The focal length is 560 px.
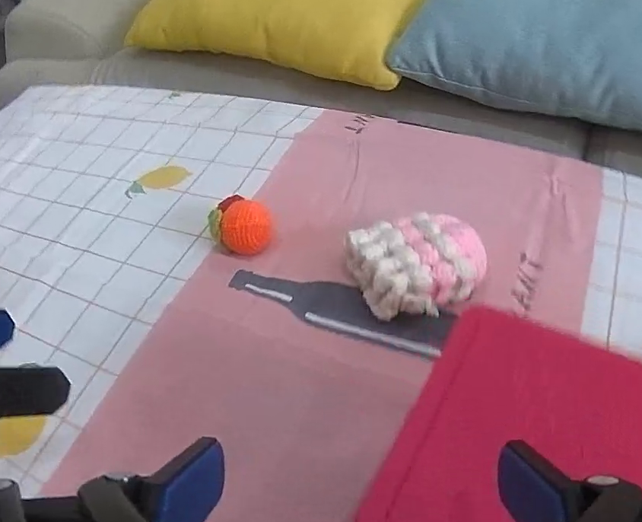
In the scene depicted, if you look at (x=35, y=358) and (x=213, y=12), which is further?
(x=213, y=12)

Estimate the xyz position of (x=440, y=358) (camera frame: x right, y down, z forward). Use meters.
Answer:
(0.049, 0.040, 0.227)

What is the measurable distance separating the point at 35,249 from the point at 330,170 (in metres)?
0.290

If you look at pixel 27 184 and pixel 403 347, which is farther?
pixel 27 184

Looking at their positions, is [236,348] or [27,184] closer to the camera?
[236,348]

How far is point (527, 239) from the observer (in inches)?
16.96

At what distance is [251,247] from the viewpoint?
0.440 metres

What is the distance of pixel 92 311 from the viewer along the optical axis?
43.2 centimetres

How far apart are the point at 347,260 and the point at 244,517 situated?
7.75 inches

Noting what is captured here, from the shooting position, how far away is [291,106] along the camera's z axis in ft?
1.991

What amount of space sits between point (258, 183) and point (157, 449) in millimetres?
265

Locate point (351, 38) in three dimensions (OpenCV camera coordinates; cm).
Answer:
(3.0, -24.2, 58.6)

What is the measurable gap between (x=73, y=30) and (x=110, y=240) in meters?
0.575

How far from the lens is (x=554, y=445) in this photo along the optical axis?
193mm

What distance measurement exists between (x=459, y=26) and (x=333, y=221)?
0.258m

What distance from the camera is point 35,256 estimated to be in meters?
0.491

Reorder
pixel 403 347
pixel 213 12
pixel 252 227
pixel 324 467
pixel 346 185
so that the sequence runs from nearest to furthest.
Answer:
pixel 324 467
pixel 403 347
pixel 252 227
pixel 346 185
pixel 213 12

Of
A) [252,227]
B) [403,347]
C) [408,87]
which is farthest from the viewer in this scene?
[408,87]

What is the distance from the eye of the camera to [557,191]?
456mm

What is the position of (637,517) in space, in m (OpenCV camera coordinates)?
(0.049, 0.039, 0.072)

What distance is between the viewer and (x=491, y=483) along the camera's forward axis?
0.187 metres

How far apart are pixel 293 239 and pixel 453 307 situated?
14.2 cm

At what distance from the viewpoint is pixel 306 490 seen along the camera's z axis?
1.021 ft
